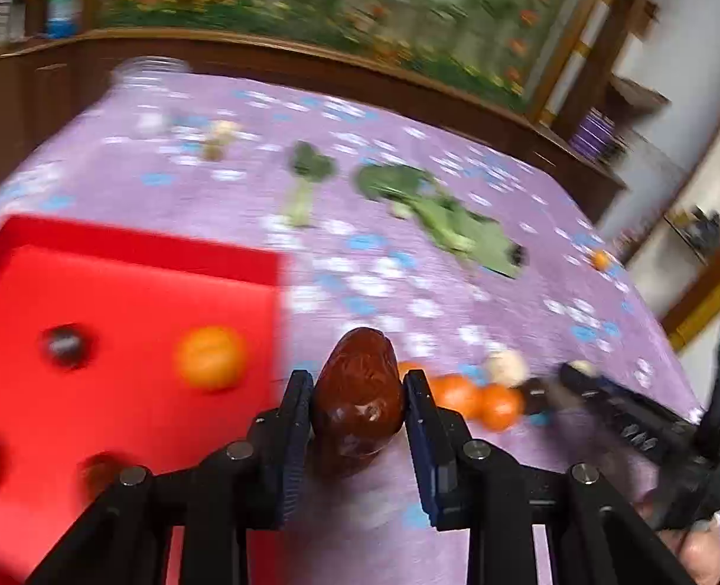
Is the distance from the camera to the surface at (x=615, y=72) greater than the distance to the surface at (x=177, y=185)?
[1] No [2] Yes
2
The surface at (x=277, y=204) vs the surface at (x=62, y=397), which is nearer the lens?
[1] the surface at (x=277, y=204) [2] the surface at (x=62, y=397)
2
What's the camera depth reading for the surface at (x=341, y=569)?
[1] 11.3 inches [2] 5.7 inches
2
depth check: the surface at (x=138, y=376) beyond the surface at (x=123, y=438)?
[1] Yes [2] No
1
